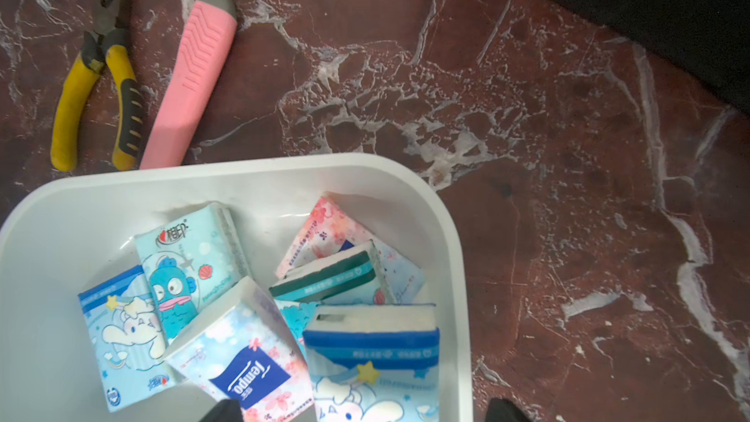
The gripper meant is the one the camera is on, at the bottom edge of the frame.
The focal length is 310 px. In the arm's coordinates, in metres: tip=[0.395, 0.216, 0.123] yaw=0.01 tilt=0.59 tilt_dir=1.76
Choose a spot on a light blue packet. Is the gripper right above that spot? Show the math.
Light blue packet: pixel (372, 396)
Spot straight below the gripper: (371, 387)
Offset right in the picture ≈ 0.000 m
Offset up in the picture ≈ -0.004 m
Picture right, in the arm's axes = (cos(yaw), sin(yaw)) = (cos(0.01), sin(0.01)) = (1.000, 0.010)
Picture up, in the arm's axes = (-sin(yaw), cos(yaw)) = (-0.010, 1.000)
Move = offset right × picture right + offset up × picture up = 0.000 × (1.000, 0.010) + (-0.004) × (-0.010, 1.000) = (0.000, -0.004) m
New position = tip + move = (0.395, 0.216) + (0.000, -0.004) = (0.395, 0.212) m
Length of the move = √(0.000² + (-0.004)²) = 0.004 m
Lined up (within 0.02 m)? 0.004 < 0.02, so yes
